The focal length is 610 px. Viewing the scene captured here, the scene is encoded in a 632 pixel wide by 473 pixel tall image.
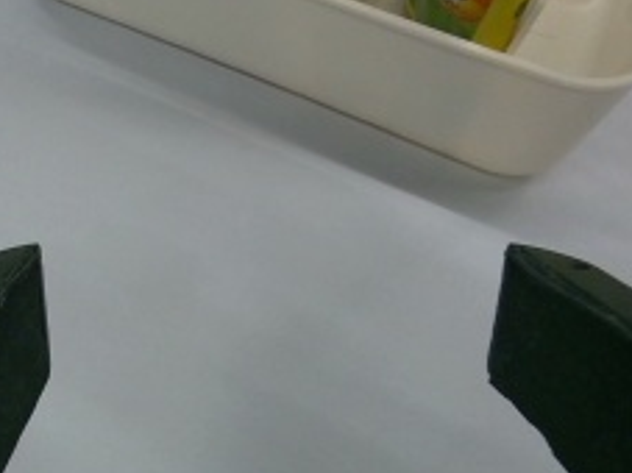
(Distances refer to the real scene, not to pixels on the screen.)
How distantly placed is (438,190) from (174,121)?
0.297ft

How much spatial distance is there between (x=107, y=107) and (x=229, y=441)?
0.398ft

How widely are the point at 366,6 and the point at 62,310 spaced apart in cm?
11.7

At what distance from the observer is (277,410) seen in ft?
0.506

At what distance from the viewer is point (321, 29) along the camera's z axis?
6.99 inches

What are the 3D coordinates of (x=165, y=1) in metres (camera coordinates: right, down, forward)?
(-0.050, -0.079, 0.197)

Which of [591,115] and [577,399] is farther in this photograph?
[591,115]

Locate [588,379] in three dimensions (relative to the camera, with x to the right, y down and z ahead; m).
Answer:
(0.035, 0.019, 0.084)

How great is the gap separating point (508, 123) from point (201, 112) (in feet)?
0.318

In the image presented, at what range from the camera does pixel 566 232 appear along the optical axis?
0.658ft

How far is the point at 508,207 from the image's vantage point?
20.3cm

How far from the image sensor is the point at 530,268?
96mm

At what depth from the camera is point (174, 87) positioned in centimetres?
21.1

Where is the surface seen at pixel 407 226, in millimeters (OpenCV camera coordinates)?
(27, -3, 193)

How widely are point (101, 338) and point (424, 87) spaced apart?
0.115 m

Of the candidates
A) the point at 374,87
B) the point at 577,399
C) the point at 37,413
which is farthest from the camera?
the point at 374,87

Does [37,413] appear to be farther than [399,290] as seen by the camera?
No

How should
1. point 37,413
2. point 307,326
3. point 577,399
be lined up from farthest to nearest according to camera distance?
point 307,326
point 37,413
point 577,399

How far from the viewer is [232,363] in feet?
0.523

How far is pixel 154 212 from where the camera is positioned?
18.1 cm

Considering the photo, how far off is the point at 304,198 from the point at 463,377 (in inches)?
2.73

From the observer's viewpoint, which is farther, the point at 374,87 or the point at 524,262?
the point at 374,87

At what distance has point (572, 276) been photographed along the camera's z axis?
91 mm
